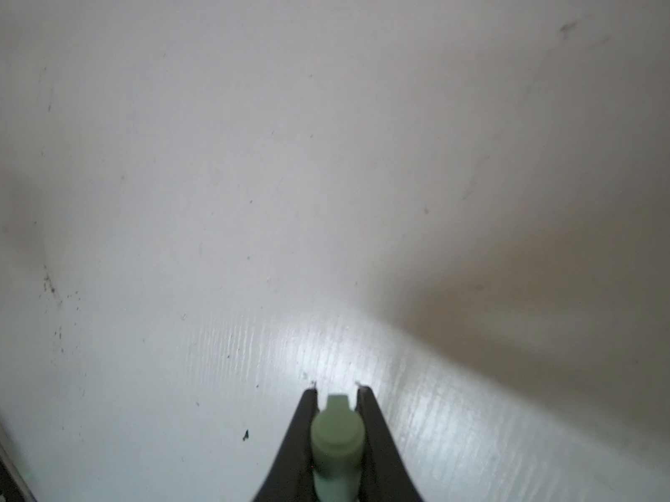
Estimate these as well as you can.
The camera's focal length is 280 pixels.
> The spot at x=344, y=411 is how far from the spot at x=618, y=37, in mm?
Looks like 130 mm.
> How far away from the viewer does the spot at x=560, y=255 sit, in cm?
9.4 cm or so.
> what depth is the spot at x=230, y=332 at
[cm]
Close to 16.9 cm.
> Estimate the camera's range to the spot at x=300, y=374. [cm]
Around 14.8 cm.
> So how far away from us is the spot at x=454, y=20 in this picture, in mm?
Approximately 101 mm.
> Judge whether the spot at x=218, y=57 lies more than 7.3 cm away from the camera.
yes
